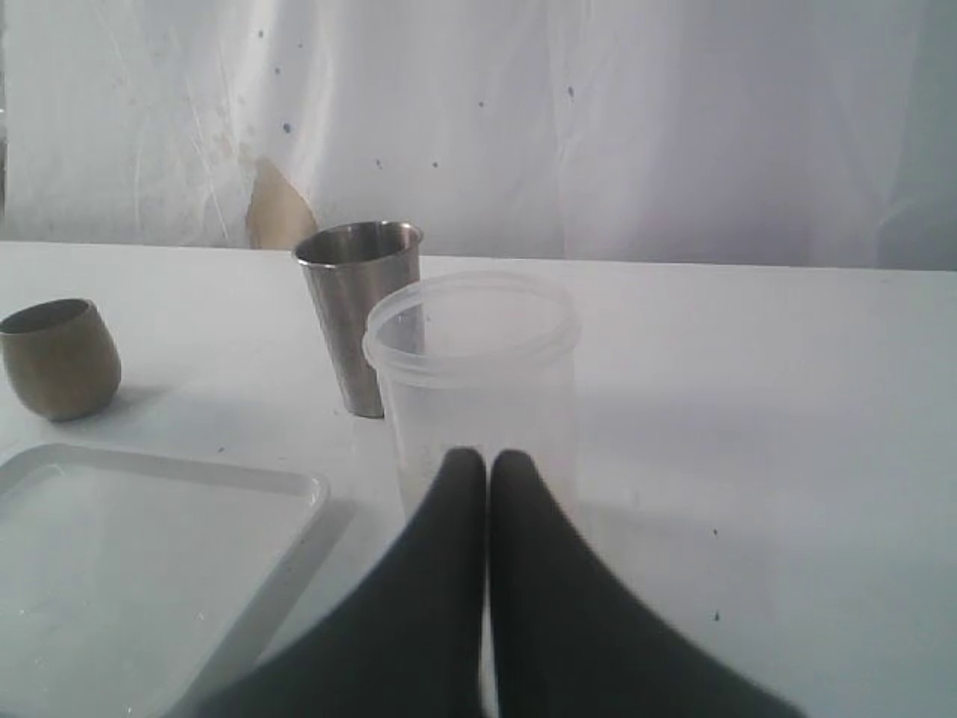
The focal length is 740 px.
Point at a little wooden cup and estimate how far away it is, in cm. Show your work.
Position in the image: (60, 358)
Edge pixels: (42, 304), (80, 418)
Size in the image = sqrt((80 - 42)^2 + (418 - 304)^2) = 120 px
Real size: about 9.4 cm
Distance from the camera = focal length * real size / size in the image = 740 * 9.4 / 120 = 58.0 cm
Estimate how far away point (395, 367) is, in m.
0.314
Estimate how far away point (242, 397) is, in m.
0.589
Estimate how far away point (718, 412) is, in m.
0.501
